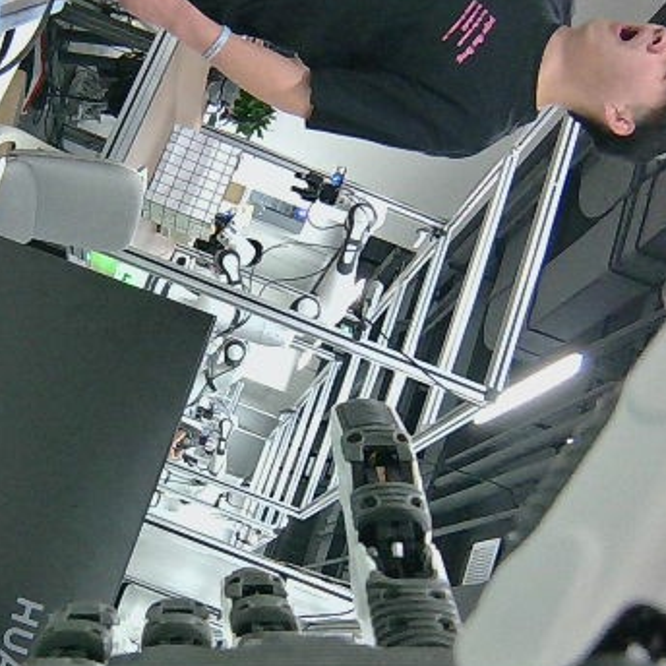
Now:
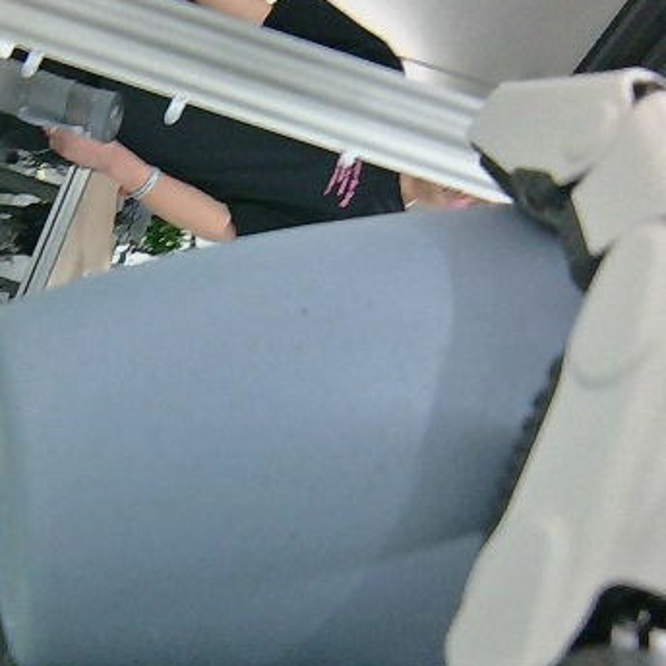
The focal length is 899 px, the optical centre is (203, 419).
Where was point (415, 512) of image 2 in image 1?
out of view
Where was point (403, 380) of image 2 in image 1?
out of view
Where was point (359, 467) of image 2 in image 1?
out of view
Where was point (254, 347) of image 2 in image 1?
out of view
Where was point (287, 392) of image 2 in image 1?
out of view
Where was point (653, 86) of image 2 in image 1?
out of view
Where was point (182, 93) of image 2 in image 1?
out of view
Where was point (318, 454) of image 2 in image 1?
out of view
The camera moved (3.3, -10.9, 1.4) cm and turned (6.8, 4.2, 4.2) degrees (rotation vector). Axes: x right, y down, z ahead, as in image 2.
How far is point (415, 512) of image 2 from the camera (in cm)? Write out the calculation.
Match in image 1: out of view, so can't triangulate
Depth ≈ 10.6 cm
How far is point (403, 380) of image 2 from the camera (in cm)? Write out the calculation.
Match in image 1: out of view, so can't triangulate
Depth ≈ 10.7 cm
